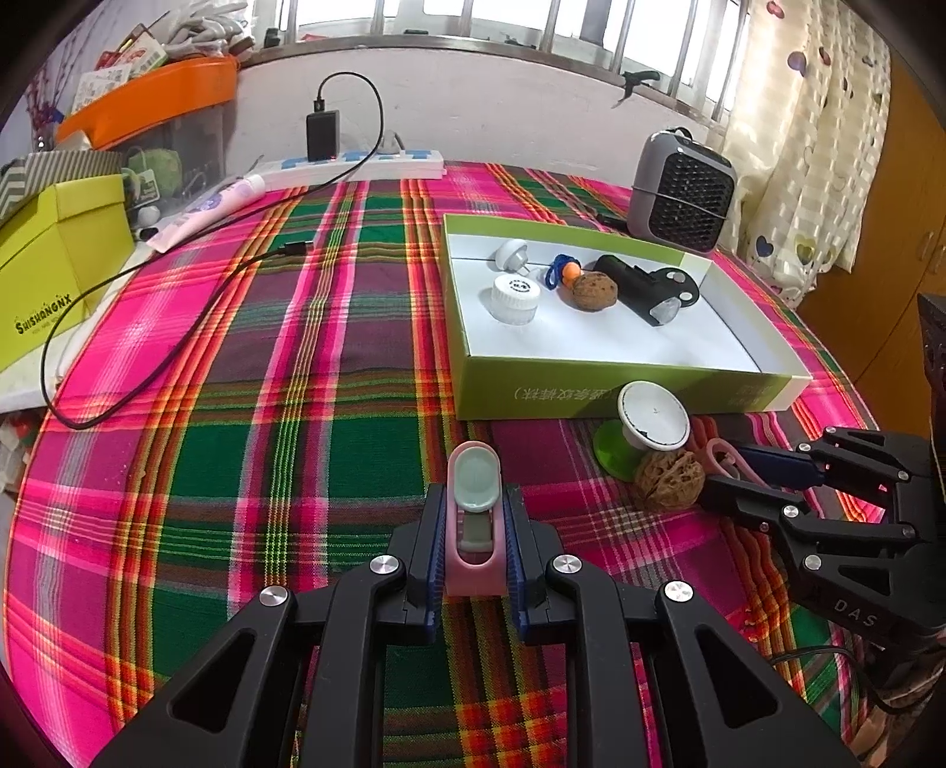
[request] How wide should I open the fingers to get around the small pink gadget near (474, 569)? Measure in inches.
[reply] 0.7 inches
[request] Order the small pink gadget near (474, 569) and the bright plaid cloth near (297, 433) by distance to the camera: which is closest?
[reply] the small pink gadget
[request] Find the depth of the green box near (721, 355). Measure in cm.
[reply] 22.0 centimeters
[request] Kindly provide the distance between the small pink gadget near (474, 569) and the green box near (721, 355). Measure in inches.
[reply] 9.1 inches
